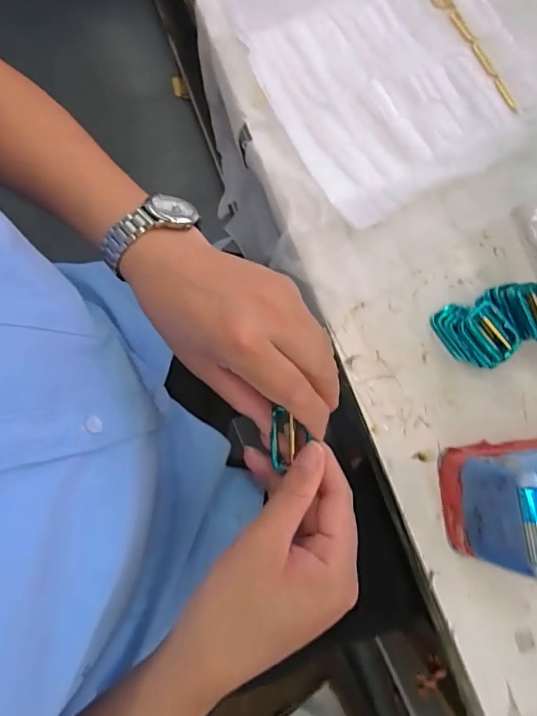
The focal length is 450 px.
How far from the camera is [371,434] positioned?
0.367 m

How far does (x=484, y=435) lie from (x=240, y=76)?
39.1 centimetres

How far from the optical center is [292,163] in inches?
15.05

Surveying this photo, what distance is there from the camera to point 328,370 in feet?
0.962

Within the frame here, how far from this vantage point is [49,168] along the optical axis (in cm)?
30.9

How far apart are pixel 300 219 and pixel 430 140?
150mm

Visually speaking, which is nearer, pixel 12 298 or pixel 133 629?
pixel 12 298

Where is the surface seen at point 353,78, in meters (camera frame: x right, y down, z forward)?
(0.083, -0.272, 0.386)

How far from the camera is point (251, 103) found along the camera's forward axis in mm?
400

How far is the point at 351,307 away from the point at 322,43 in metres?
0.268

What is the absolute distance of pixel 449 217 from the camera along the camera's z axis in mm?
373

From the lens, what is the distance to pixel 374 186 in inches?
14.67

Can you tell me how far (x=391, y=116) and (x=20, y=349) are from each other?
360 millimetres

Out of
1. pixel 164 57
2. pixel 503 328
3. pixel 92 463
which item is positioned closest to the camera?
pixel 92 463

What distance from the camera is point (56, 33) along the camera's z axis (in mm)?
1498

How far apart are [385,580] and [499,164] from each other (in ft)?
1.386

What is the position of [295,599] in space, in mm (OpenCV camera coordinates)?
(17, 125, 274)

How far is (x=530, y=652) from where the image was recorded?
13.74 inches

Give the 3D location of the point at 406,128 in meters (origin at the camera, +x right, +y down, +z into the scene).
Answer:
(0.131, -0.220, 0.385)

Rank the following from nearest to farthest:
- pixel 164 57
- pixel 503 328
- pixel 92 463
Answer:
pixel 92 463, pixel 503 328, pixel 164 57

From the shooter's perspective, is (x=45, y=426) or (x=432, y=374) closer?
(x=45, y=426)

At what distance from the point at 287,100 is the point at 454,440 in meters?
0.330
